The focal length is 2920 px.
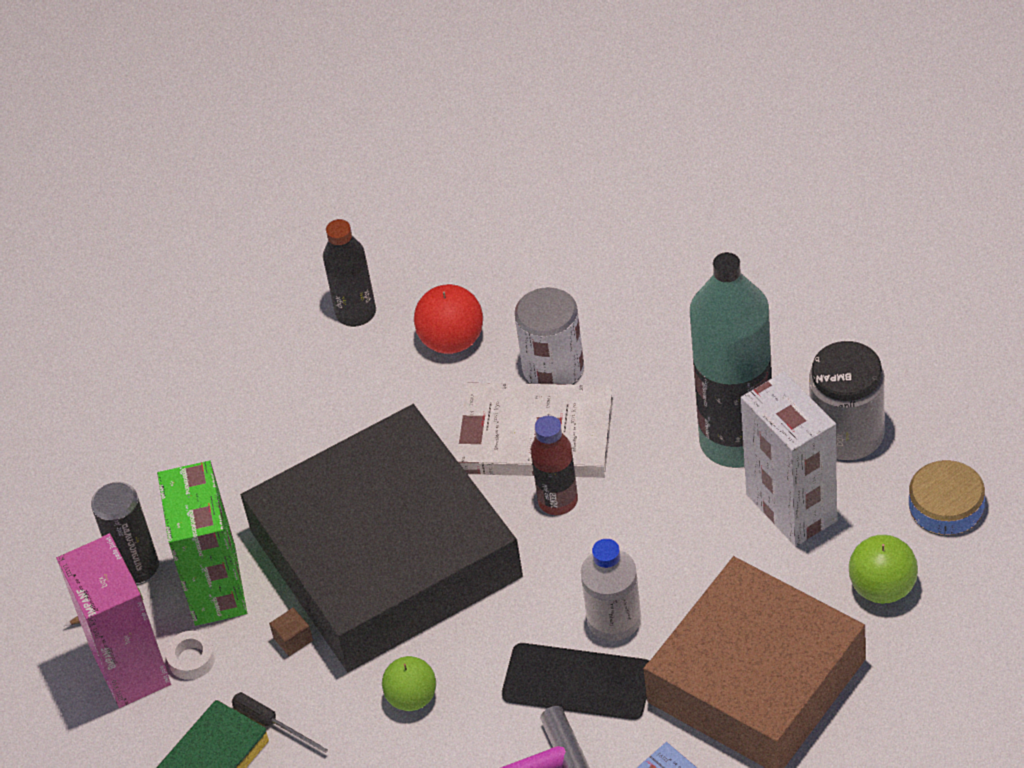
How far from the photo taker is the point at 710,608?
10.391 ft

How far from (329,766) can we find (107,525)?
37.1 centimetres

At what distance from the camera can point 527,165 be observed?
369.8cm

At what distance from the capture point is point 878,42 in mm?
3775

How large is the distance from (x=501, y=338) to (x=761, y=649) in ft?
1.94

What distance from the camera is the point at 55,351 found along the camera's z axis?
11.742ft

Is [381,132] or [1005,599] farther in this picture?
[381,132]

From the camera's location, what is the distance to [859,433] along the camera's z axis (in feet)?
10.88

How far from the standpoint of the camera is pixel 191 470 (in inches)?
127.31

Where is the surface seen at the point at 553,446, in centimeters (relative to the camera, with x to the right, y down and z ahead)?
(4.6, 7.0, 326.5)

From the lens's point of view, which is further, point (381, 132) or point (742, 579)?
point (381, 132)

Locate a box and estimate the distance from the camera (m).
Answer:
(790, 458), 3.167 m

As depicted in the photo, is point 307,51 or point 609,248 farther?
point 307,51

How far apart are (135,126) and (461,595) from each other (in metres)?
0.90

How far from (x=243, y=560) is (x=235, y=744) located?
10.39 inches

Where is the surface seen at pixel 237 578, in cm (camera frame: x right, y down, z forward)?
(-30.6, 21.7, 325.4)

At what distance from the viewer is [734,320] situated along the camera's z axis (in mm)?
3179

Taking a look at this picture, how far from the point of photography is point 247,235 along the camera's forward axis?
3.67 metres
